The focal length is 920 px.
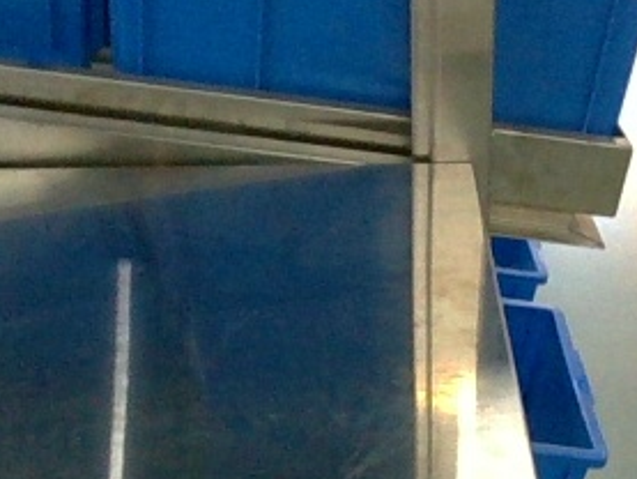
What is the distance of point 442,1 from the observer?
702mm

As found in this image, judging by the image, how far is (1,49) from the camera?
0.899m

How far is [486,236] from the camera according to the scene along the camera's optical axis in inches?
25.24

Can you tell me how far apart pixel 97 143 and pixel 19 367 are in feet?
1.022

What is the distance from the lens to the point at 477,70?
2.367 feet

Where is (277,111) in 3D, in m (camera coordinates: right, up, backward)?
(-0.034, 0.108, -0.814)

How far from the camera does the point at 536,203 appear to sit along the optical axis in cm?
82.7

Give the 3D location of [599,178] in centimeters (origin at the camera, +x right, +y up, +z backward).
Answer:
(25.1, 5.5, -81.4)

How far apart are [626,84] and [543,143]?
8.9cm

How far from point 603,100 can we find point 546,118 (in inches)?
2.09

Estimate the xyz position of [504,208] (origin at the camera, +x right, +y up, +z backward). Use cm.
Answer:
(17.3, 2.8, -85.1)

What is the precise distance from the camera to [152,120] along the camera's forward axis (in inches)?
32.41

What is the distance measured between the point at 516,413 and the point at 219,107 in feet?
1.472

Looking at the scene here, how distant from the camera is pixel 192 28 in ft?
2.694

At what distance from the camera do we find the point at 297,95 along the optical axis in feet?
2.730

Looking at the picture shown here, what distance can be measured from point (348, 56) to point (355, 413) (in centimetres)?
42.8

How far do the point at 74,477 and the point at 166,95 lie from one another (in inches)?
17.49

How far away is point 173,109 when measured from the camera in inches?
32.19
